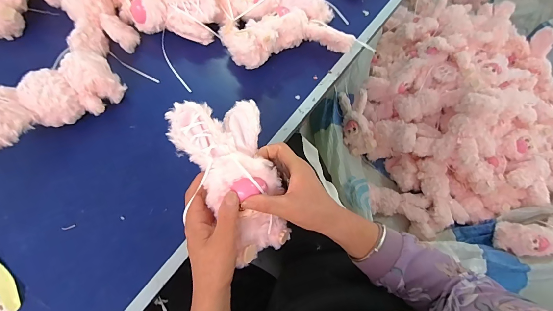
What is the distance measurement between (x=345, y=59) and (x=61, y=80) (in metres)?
0.482

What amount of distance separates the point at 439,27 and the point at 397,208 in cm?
66.3

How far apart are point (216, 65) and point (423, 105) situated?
0.730 m

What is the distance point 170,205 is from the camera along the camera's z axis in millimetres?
432

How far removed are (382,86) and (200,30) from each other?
2.241 feet

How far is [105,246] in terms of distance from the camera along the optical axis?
1.330 ft

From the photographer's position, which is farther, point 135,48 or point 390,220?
point 390,220

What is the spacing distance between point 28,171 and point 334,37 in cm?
55.6

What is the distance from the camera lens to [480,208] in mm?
895

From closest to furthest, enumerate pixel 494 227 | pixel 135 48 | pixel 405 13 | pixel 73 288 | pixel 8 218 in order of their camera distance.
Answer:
pixel 73 288 → pixel 8 218 → pixel 135 48 → pixel 494 227 → pixel 405 13

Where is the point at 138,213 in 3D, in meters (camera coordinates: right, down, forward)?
(-0.209, 0.088, 0.429)

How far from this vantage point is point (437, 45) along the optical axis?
0.910 m

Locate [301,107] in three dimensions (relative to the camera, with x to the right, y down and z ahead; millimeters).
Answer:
(44, -84, 497)

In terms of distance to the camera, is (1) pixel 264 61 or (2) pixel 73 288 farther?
(1) pixel 264 61

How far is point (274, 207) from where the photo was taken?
13.40 inches

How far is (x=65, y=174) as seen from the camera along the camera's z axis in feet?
1.477

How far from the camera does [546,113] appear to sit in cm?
92.0

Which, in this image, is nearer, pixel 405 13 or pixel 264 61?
pixel 264 61

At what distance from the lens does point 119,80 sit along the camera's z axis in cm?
48.7

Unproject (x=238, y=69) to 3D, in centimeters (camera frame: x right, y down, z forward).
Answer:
(-7.0, -16.1, 52.9)

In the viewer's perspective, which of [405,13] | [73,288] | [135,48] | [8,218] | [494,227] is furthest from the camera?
[405,13]

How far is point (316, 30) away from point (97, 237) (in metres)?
0.486

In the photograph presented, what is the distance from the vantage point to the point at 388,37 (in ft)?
3.609
